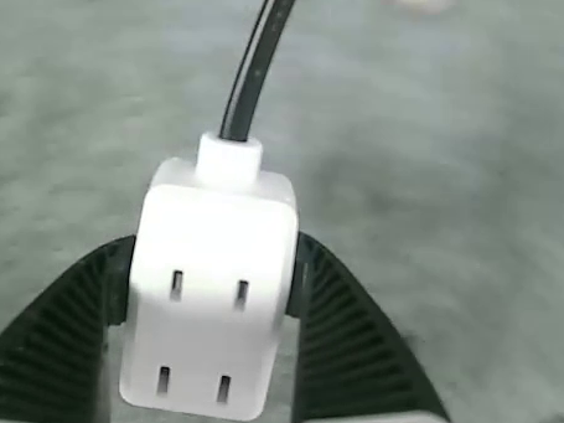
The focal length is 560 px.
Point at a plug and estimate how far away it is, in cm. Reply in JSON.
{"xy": [215, 251], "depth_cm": 11.2}
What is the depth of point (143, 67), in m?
0.204
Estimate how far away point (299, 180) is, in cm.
22.4
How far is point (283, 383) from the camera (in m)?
0.271
